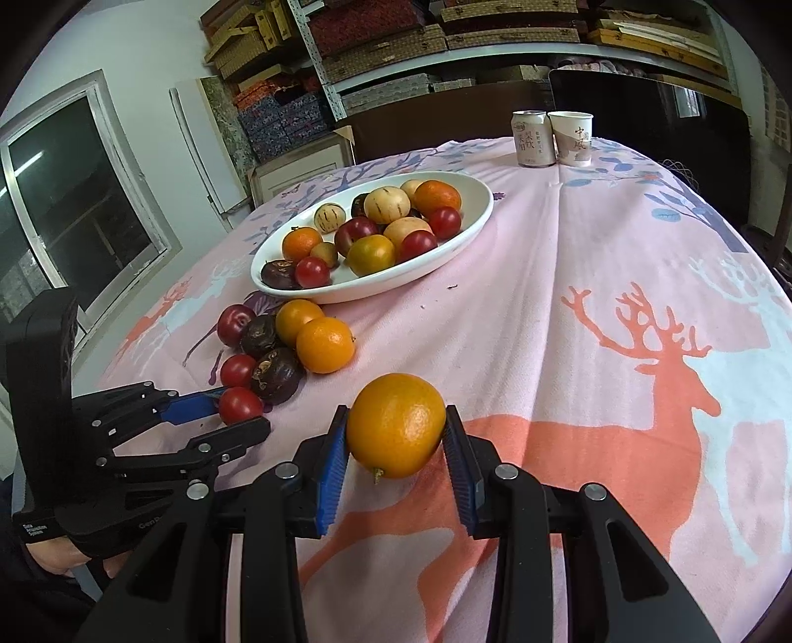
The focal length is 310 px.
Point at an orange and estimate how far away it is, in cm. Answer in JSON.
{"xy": [397, 416], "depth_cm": 10.2}
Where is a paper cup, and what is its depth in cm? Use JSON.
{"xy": [570, 126], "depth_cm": 30.8}
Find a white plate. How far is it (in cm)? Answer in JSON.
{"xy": [347, 287], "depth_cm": 20.2}
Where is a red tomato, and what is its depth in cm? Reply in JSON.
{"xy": [237, 405], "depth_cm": 16.6}
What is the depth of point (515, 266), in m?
0.218
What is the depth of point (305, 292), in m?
0.211
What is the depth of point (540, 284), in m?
0.192
